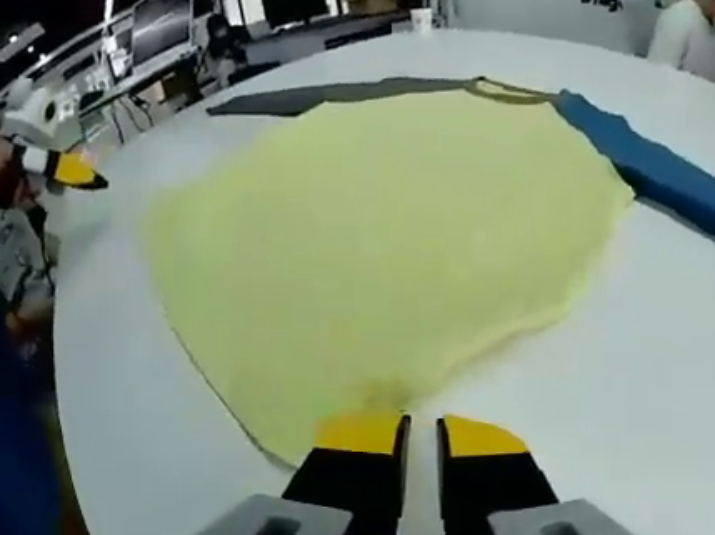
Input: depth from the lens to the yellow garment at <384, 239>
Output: Close to 20.9cm.
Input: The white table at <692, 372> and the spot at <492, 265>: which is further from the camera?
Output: The spot at <492, 265> is further.
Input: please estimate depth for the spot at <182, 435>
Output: I'd say 14.3cm.
